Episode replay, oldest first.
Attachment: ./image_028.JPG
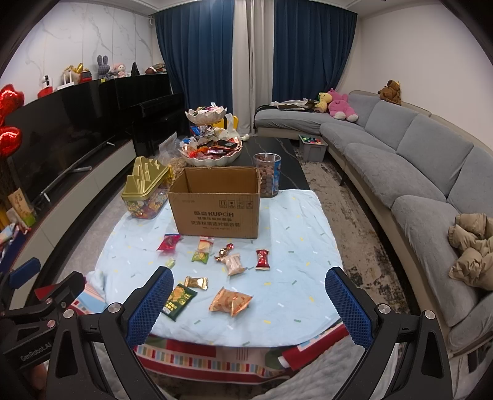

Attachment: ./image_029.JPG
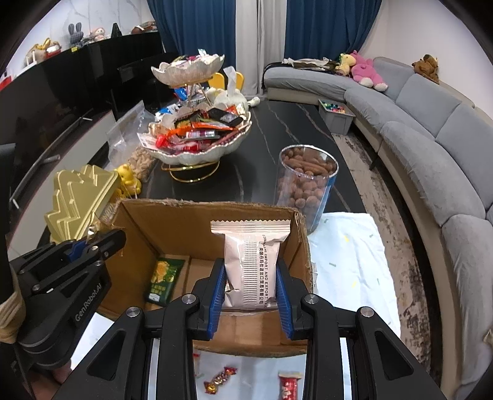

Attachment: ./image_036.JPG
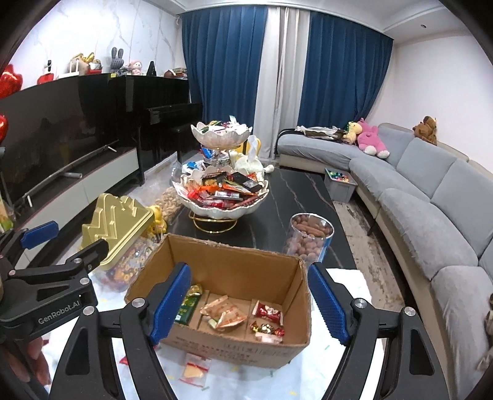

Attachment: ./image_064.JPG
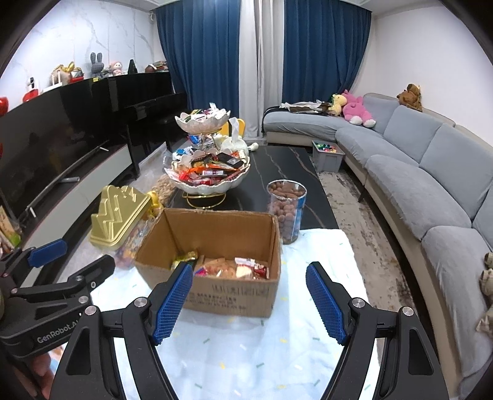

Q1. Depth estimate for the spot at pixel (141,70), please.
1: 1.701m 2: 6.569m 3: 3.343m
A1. 1

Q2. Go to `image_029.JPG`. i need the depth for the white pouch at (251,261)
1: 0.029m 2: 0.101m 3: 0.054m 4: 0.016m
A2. 2

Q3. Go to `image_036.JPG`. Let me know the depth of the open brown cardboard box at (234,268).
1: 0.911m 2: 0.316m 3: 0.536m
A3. 2

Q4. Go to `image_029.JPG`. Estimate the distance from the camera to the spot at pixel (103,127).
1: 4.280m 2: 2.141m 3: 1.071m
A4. 3

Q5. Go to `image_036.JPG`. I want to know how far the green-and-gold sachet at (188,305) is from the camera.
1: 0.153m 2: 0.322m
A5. 2

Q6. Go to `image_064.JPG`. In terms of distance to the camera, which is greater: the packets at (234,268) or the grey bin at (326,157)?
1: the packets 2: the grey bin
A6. 2

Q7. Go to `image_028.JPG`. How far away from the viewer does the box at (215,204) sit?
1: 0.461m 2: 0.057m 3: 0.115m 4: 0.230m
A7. 1

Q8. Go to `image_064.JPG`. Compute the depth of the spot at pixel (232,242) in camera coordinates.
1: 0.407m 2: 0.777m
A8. 1

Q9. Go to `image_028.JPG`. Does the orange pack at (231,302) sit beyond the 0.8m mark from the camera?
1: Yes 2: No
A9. 2

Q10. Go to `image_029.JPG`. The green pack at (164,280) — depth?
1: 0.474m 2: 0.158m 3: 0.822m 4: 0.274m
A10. 4

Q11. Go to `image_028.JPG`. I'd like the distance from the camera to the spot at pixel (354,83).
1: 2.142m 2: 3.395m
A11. 1

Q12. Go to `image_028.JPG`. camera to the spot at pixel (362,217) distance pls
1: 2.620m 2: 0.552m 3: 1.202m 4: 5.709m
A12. 3

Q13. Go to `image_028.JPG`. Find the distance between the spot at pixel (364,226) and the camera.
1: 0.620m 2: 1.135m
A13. 2

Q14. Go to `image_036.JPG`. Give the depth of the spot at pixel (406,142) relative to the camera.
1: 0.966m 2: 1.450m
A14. 2

